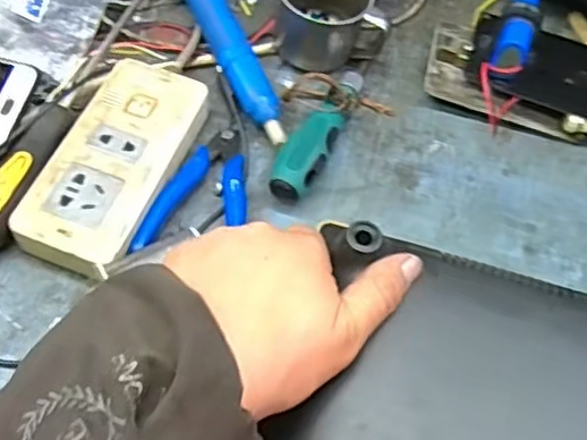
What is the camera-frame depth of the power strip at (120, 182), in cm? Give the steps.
Edge pixels: (170, 70), (51, 264)
True size parallel to the image plane ≈ 14.9 cm
Apparent size = √((170 - 51)² + (264 - 70)²) = 228 px
Focal length ≈ 690 px
Distance from the camera = focal length · true size / apparent size = 690 · 14.9 / 228 = 45.1 cm
